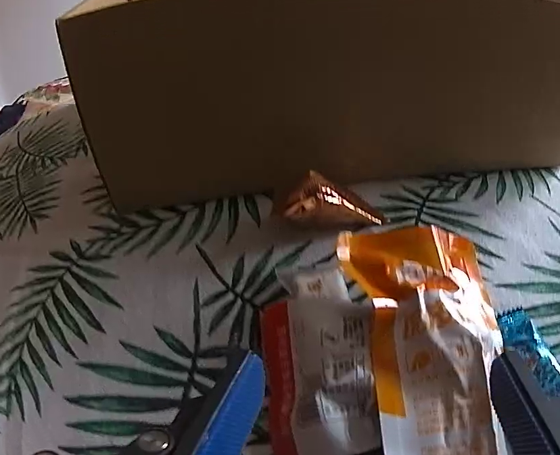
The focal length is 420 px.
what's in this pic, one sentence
A gripper's view of several shiny packets lying on a leaf-print cloth in front of a cardboard box.

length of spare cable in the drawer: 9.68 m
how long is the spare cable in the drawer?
The spare cable is 9.68 m long.

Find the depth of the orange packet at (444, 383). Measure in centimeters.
11.8 cm

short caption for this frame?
Snack-like packets by a cardboard box

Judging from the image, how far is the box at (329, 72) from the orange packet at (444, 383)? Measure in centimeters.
14.6 cm

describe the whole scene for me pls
A brown cardboard box sits at the back on a pale cloth printed with green leaves. In front of it are a shiny copper-coloured wrapped item, an orange and white packet, a red and white packet and a bit of shiny blue wrapper. Dark and blue gripper fingers reach in from the bottom.

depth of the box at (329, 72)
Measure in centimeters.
18.8 cm

